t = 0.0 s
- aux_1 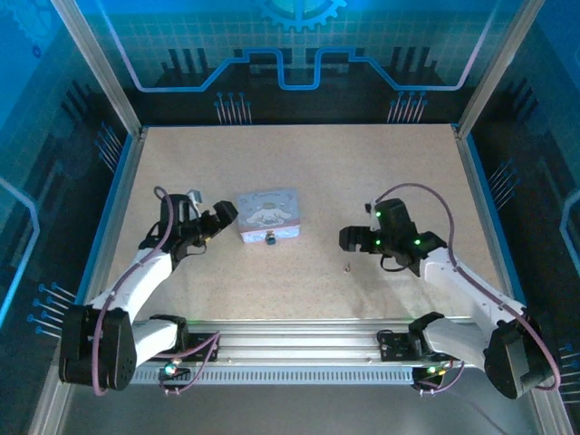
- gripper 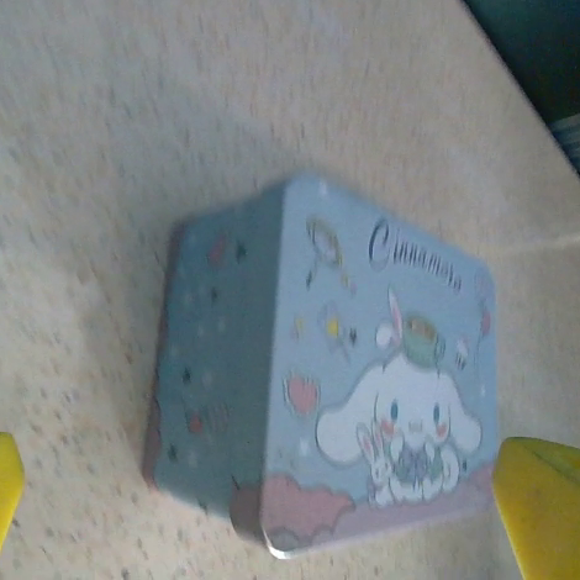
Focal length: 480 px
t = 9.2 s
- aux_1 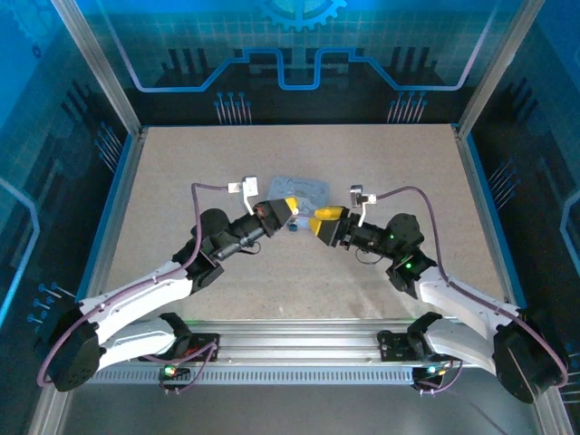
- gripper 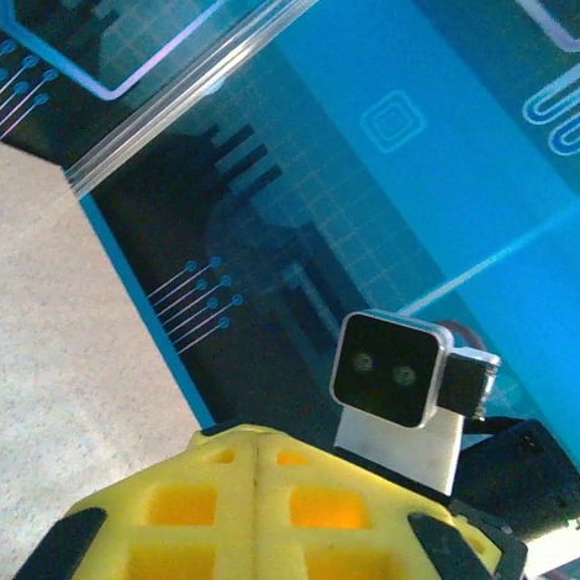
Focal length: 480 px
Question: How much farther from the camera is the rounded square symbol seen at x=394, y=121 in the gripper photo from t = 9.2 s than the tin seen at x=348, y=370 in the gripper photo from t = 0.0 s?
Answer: 0.534 m

